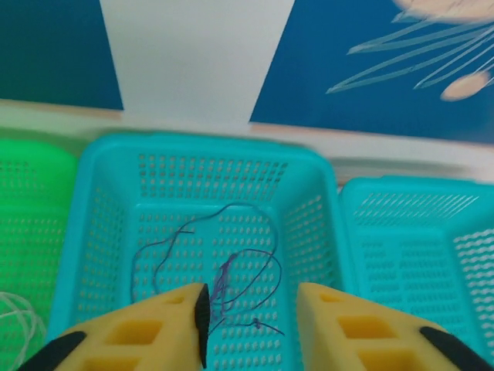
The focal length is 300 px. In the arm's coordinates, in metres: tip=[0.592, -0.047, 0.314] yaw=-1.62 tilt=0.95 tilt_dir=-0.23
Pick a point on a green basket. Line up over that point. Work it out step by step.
Green basket: at (31, 178)
Spot straight below the gripper: (193, 329)
Gap right in the image ~ -0.181 m
Gap up in the image ~ 0.140 m
Image right, in the arm's axes = (cos(yaw), sin(yaw)) = (cos(-1.62), sin(-1.62)) = (-0.049, -0.999)
Image up, in the arm's axes = (-sin(yaw), cos(yaw)) = (0.999, -0.049)
Move = gap right * image right + gap up * image up = -0.181 * (-0.049, -0.999) + 0.140 * (0.999, -0.049) = (0.149, 0.174) m
Goal = tip + move = (0.592, -0.047) + (0.149, 0.174) = (0.741, 0.127) m
Length of the move = sqrt(0.149**2 + 0.174**2) = 0.229 m
Already lined up (within 0.02 m)? 0.229 >= 0.02, so no
